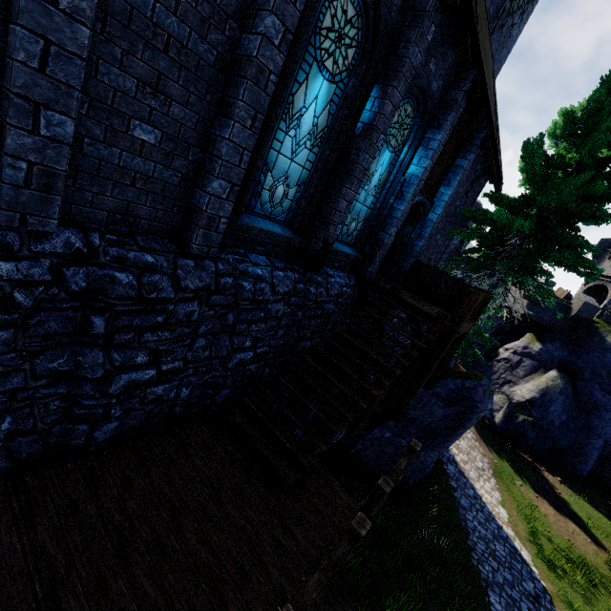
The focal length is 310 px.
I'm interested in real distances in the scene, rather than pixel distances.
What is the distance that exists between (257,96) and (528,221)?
11630 millimetres

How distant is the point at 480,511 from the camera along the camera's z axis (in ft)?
47.6

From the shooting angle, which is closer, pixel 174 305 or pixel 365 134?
pixel 174 305

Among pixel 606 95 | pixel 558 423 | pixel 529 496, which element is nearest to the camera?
pixel 606 95

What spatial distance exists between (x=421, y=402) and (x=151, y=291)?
33.5 feet

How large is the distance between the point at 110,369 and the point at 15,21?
11.5 feet

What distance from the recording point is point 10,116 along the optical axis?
2.54 meters

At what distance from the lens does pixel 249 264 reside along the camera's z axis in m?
5.61

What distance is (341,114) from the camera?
5.70 m

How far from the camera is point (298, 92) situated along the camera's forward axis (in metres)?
4.89

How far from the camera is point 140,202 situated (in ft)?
13.1

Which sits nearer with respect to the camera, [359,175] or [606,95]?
[359,175]

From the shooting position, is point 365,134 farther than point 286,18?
Yes

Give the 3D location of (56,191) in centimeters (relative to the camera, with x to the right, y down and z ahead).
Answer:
(-242, -111, 298)

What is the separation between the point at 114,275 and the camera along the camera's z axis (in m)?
3.68

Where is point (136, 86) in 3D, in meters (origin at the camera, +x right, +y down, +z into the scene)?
(-1.85, -2.40, 3.35)

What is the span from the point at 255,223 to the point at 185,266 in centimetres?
157

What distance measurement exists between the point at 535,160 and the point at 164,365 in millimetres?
13767

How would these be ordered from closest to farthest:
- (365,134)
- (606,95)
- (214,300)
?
(214,300), (365,134), (606,95)

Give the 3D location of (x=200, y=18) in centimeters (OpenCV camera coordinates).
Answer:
(-119, -323, 344)

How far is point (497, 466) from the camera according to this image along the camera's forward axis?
18406 millimetres

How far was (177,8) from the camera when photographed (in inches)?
128

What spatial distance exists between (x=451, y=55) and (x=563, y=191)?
643 centimetres
